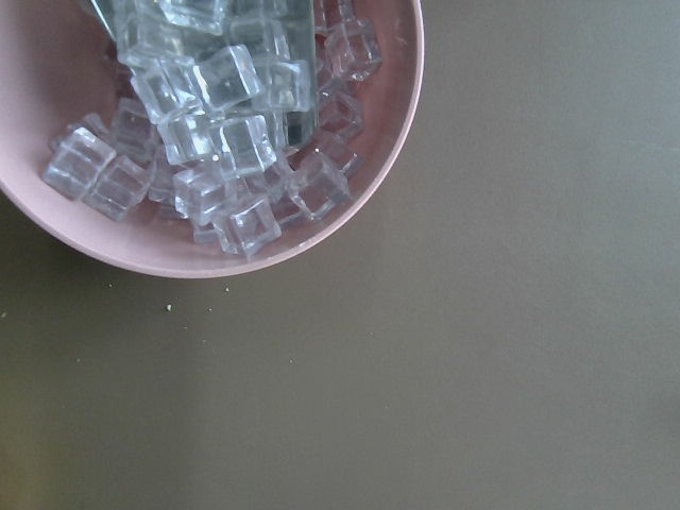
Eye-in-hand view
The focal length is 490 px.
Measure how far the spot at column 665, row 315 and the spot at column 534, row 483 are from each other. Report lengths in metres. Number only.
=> 0.149
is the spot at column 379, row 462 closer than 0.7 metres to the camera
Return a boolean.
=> True
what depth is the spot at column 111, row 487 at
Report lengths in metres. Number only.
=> 0.314
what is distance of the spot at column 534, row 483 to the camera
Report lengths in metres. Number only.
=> 0.341
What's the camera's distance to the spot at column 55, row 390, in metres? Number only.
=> 0.306
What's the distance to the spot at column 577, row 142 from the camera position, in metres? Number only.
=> 0.326
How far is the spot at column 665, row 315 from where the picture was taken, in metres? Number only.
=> 0.341
